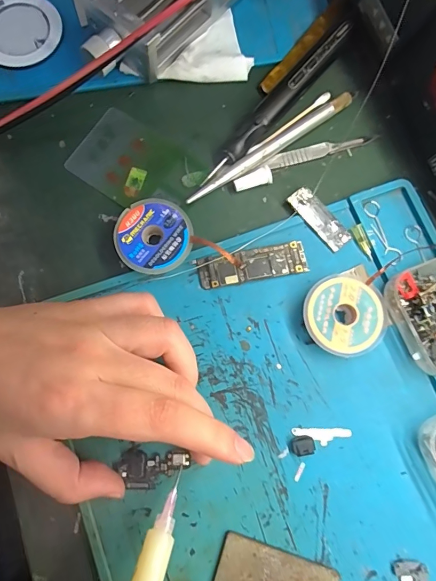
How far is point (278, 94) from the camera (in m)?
0.239
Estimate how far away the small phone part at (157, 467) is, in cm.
21.3
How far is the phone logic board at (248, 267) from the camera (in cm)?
23.4
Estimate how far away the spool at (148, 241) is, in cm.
23.5
